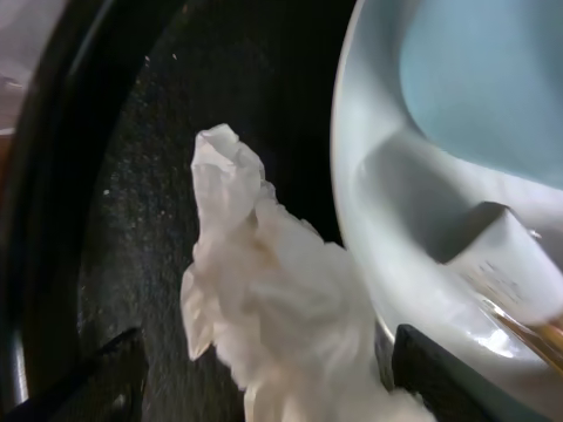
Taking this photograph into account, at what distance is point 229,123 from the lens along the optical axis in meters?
0.12

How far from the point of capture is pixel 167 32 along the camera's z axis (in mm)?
110

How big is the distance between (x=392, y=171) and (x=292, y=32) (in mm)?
51

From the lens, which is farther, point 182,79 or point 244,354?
point 182,79

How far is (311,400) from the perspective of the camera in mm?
80

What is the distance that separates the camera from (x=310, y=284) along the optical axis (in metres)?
0.09

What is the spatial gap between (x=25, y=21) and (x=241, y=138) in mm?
67

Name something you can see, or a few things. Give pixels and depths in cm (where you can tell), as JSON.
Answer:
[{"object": "light blue cup", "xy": [531, 81]}, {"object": "pale plate", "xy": [389, 223], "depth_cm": 11.8}, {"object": "round black tray", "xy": [131, 176], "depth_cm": 11.6}, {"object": "white tissue wad", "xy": [262, 292], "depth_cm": 8.6}]

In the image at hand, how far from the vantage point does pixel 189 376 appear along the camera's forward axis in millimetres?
127

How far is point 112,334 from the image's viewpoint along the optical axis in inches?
4.84

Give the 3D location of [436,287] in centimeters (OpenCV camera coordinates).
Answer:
(5.1, 2.5, 12.5)

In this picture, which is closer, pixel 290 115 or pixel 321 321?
pixel 321 321

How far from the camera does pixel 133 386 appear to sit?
0.09 meters

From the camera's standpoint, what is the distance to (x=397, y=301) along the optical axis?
0.395ft

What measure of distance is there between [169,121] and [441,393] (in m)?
0.10

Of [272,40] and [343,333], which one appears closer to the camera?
[343,333]

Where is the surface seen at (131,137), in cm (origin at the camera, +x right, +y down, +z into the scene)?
(-4.5, -2.2, 11.4)

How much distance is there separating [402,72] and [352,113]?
21mm
